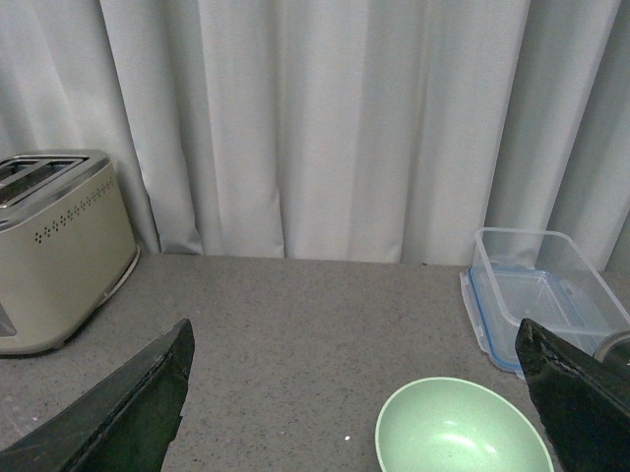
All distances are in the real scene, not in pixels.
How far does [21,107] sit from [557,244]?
812 millimetres

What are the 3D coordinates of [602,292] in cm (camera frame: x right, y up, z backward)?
(34.6, -6.1, -46.8)

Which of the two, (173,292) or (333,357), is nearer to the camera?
(333,357)

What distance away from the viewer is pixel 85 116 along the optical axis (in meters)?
0.553

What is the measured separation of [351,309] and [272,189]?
8.28 inches

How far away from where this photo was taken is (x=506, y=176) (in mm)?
586

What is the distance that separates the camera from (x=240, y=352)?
47.3 cm

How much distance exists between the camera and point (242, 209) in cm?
60.0

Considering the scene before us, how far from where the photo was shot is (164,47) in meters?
0.499

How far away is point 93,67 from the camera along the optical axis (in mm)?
513

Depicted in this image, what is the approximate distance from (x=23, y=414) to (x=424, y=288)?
1.665 feet

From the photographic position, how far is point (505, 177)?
58.7 centimetres

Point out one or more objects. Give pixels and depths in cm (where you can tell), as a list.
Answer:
- clear container (541, 289)
- green bowl (464, 427): 36.6 cm

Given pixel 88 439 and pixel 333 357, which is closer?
pixel 88 439

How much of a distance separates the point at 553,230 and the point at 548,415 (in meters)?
0.638

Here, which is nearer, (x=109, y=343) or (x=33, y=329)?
(x=33, y=329)

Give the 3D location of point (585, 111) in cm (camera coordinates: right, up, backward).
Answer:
(36.9, 17.8, -53.1)

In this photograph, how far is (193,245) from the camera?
64.8 cm
